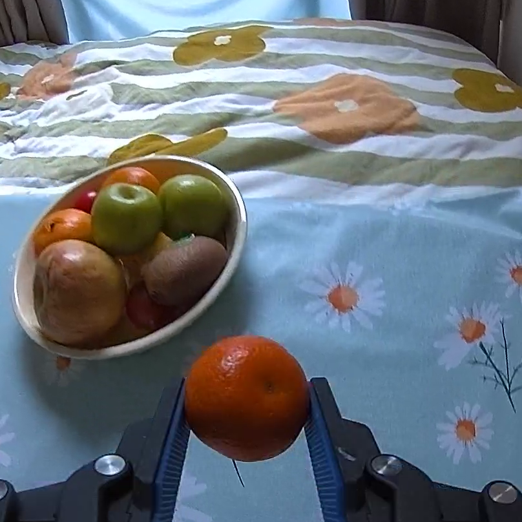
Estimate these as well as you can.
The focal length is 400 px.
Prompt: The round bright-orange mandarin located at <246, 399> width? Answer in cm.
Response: 3.4 centimeters.

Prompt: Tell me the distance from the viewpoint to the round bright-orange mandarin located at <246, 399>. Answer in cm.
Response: 10.1 centimeters.

